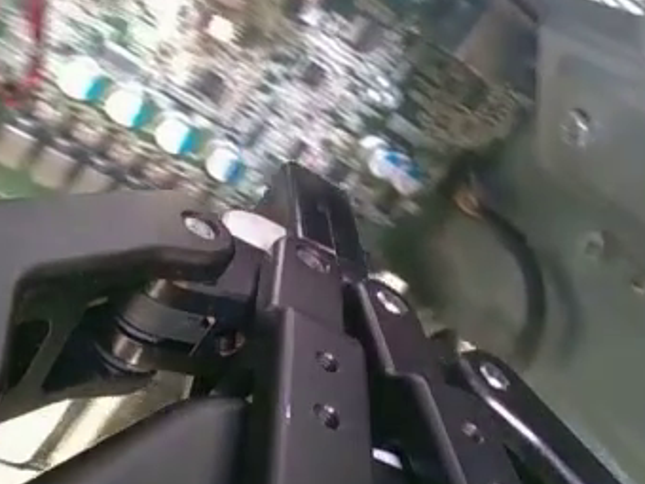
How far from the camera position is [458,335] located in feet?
0.67

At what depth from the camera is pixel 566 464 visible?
0.11 metres

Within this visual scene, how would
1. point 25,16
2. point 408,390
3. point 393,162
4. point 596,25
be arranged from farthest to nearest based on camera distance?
1. point 393,162
2. point 25,16
3. point 596,25
4. point 408,390

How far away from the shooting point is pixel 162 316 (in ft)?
0.35

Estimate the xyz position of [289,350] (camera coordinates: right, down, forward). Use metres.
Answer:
(-0.004, 0.013, 0.090)

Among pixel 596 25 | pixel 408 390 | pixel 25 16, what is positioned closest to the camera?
pixel 408 390

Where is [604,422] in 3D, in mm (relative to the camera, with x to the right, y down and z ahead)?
(60, 38, 163)

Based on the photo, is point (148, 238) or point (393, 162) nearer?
point (148, 238)

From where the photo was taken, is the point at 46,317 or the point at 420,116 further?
the point at 420,116

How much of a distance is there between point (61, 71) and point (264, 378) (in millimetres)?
116

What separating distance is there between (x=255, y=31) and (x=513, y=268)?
8.9 centimetres

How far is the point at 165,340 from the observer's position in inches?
4.33

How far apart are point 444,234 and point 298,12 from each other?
0.08 metres

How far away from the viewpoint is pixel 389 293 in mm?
129

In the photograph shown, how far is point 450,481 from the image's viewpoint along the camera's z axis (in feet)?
0.28

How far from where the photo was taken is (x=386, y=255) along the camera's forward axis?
226 millimetres

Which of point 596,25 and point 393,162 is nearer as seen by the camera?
point 596,25

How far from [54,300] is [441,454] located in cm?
5.0

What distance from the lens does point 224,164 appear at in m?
0.20

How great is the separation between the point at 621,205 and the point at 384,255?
94 mm

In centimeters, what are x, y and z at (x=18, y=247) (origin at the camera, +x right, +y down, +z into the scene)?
(-3.4, 0.1, 8.3)

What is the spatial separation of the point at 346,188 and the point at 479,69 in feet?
0.16

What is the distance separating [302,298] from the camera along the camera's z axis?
0.361ft
